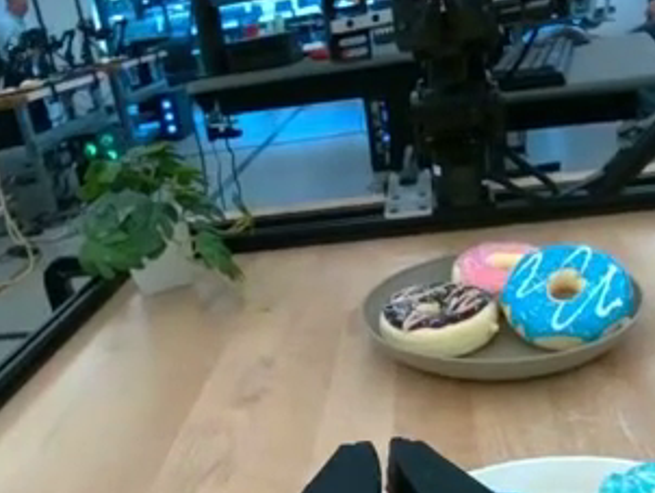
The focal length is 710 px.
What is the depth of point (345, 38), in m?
0.562
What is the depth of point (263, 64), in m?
1.208
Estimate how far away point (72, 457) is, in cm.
45.7
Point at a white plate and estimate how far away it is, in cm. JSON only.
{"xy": [560, 481], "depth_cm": 34.0}
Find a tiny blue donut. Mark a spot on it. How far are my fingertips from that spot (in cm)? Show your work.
Where the fingertips would meet: pixel (374, 458), depth ~ 11.0 cm
Tiny blue donut: pixel (567, 294), depth ~ 47.1 cm
Forward = object depth - fingertip depth = 47.1 - 11.0 = 36.1 cm
Right of the fingertips ~ 16.3 cm
Down from the fingertips ~ -4.7 cm
Total distance = sqrt(forward**2 + right**2 + down**2) = sqrt(36.1**2 + 16.3**2 + (-4.7)**2) = 39.9 cm
